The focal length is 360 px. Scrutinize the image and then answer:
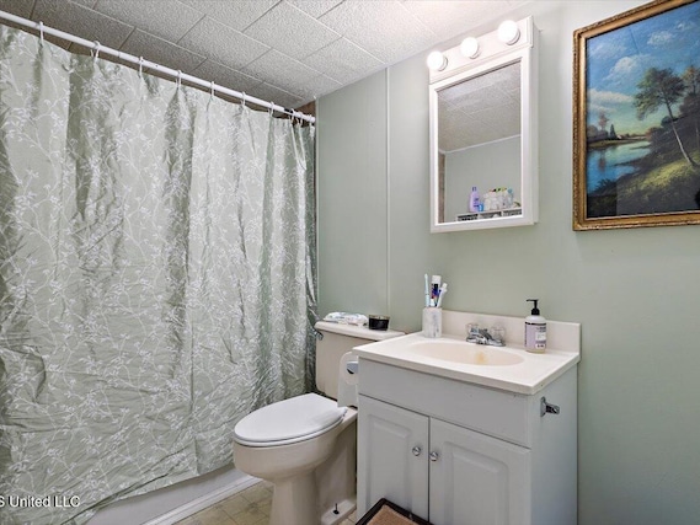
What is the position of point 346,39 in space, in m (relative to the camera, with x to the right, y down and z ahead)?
(-0.01, -1.00, 1.64)

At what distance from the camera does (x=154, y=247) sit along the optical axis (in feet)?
5.43

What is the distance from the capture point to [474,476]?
1.02 meters

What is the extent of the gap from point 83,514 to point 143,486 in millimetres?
209

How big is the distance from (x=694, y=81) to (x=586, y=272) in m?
0.64

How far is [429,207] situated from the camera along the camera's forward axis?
1655 mm

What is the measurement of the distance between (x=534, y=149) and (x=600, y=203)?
0.30m

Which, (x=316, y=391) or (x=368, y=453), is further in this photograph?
(x=316, y=391)

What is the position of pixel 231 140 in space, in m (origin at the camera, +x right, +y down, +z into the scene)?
(-0.61, -0.63, 1.92)

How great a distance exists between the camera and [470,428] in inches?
40.4

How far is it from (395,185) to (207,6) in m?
1.07

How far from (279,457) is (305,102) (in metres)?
1.97

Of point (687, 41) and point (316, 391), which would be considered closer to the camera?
point (687, 41)

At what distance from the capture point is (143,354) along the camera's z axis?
163 cm

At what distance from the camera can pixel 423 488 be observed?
3.71 feet

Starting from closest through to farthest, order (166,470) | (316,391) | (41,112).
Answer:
(41,112) < (166,470) < (316,391)

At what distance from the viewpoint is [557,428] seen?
1.10 meters

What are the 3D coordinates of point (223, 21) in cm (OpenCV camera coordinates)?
(-52, -100, 154)

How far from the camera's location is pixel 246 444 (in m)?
1.39

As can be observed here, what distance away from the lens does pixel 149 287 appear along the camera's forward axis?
164 centimetres

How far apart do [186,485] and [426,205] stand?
69.2 inches

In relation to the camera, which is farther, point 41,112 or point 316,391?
point 316,391

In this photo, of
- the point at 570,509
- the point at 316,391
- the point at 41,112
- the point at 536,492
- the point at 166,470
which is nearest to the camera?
the point at 536,492
